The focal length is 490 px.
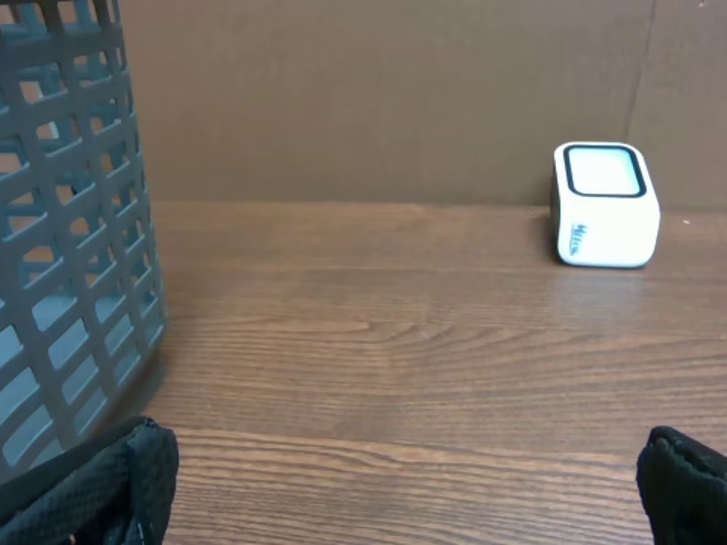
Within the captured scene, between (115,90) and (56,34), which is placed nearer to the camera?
(56,34)

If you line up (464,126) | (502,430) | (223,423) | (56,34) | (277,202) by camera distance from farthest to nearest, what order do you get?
(277,202), (464,126), (223,423), (502,430), (56,34)

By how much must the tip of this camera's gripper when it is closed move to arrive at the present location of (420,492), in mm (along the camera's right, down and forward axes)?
(25, 89, 177)

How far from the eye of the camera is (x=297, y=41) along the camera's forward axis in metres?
0.585

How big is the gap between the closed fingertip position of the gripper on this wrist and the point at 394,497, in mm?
198

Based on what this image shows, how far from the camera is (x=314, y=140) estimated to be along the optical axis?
0.644 metres

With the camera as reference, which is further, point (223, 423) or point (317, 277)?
point (317, 277)

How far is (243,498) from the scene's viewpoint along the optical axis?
10.99 inches

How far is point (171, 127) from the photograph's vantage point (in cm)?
69.1

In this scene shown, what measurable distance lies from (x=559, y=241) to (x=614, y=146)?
0.435 ft

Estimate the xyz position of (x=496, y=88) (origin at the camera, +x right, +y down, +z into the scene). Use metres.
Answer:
(0.152, -0.210, 0.552)

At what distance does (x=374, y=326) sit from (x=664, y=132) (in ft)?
1.332

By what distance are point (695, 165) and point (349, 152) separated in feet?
1.366

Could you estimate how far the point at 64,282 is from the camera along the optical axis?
0.805ft

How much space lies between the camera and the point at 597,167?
0.477 meters

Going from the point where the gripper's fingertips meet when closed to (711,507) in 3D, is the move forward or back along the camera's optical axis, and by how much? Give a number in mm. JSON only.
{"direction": "back", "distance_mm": 24}

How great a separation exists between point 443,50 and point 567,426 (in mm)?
426

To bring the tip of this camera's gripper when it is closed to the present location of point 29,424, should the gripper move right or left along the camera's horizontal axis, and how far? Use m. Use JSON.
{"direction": "left", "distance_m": 0.160}

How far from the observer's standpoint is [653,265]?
17.95 inches

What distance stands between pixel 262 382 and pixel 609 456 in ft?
0.769

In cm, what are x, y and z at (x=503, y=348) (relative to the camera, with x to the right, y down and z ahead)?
(10.8, 5.9, 37.1)

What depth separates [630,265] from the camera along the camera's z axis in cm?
45.3

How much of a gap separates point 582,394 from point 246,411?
0.748ft

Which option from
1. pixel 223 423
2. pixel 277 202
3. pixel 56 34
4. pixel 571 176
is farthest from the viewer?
pixel 277 202

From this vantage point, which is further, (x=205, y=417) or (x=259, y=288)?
(x=259, y=288)

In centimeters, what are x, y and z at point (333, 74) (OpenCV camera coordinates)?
(-3.4, -23.7, 59.4)

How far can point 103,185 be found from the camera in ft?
0.871
